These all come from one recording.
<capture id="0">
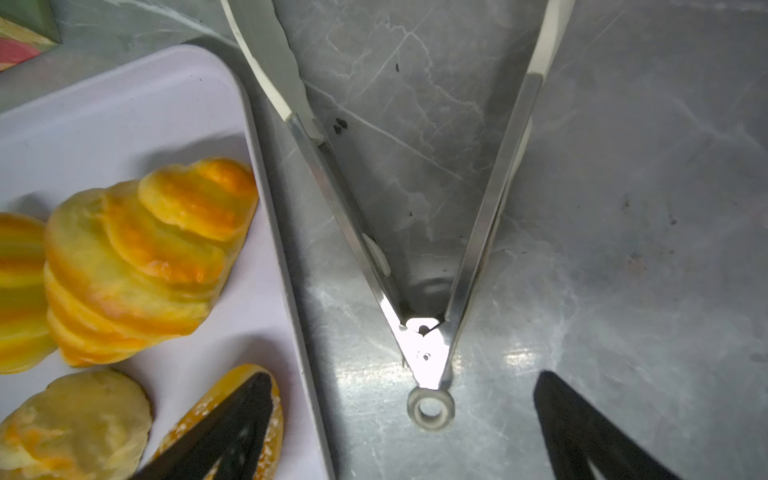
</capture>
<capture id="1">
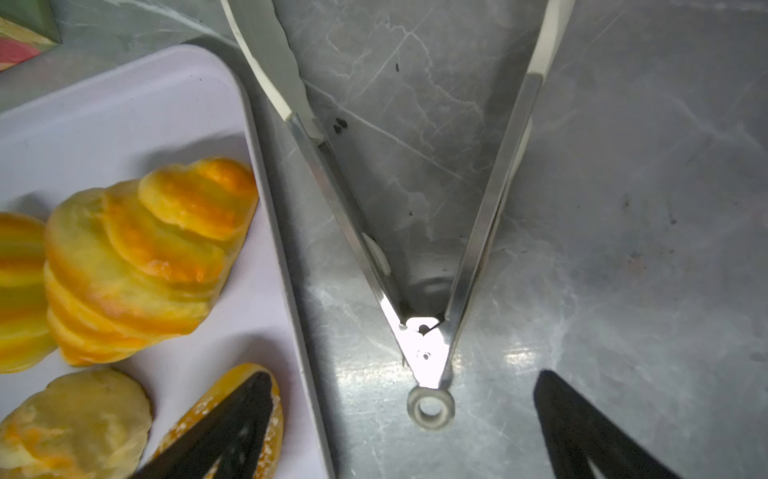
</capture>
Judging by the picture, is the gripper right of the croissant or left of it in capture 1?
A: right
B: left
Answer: A
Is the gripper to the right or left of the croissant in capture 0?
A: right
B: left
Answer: A
